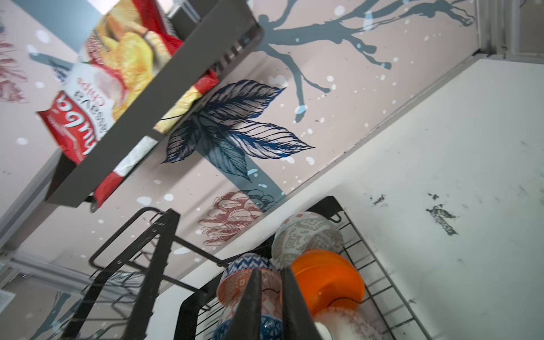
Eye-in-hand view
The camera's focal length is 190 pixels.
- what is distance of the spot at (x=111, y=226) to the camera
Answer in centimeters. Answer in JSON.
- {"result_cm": 53.1}
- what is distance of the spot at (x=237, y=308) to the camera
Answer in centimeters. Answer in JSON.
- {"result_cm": 6.8}
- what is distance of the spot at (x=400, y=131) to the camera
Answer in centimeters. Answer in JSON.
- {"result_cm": 41.5}
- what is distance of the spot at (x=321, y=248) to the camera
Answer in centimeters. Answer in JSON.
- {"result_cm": 29.9}
